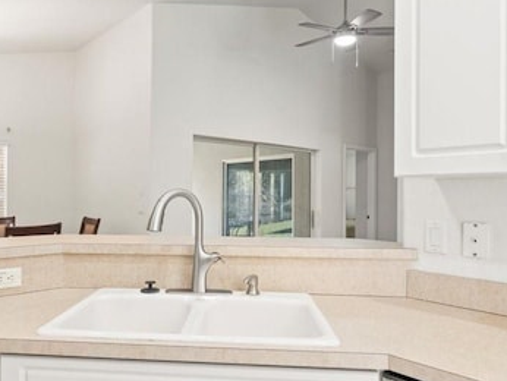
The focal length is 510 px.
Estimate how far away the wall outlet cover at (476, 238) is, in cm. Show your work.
Endpoints: (476, 222), (476, 259)
Real span ≈ 11.8 cm
Span in the image = 259 - 222 = 37 px
Depth = focal length · real span / span in the image = 510 · 11.8 / 37 = 162.6 cm
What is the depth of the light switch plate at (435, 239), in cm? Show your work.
Endpoints: (434, 220), (434, 253)
Real span ≈ 11.1 cm
Span in the image = 253 - 220 = 33 px
Depth = focal length · real span / span in the image = 510 · 11.1 / 33 = 171.5 cm
